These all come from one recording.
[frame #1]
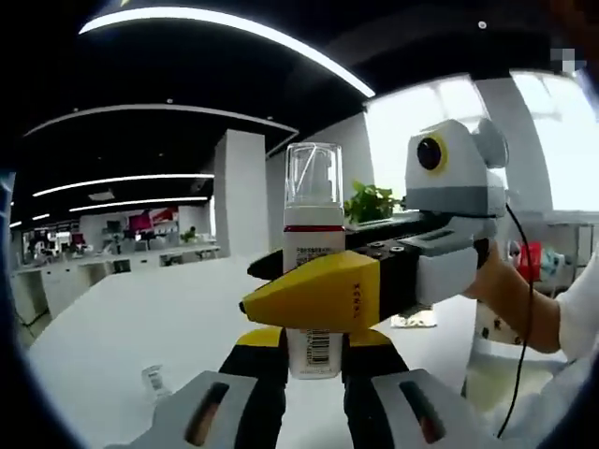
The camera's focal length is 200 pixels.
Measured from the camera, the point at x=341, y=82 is 1.93m away.
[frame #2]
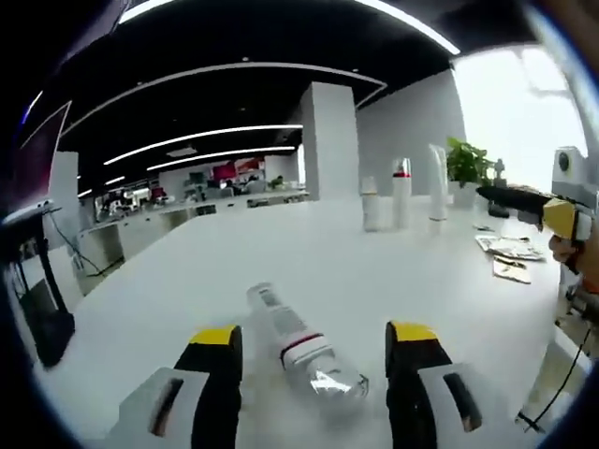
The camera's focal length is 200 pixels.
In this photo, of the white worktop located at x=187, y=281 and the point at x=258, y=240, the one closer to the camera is the white worktop located at x=187, y=281.
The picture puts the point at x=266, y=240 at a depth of 0.40m.
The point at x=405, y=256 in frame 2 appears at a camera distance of 0.27m.
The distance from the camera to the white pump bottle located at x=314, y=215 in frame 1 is 0.09m.
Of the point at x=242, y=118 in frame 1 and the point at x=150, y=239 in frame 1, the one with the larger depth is the point at x=150, y=239 in frame 1.
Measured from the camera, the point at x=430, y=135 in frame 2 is 2.08m away.
